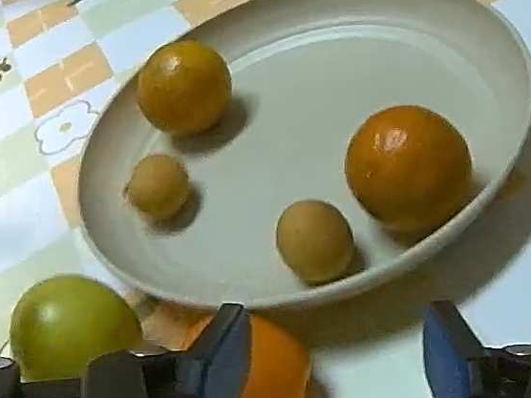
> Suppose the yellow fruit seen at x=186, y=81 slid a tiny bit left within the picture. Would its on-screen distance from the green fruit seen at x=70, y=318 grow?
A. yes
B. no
B.
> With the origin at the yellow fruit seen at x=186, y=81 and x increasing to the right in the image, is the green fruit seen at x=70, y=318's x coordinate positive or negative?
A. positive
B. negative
B.
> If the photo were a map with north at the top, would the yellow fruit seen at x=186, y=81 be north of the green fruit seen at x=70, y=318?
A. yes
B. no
A.
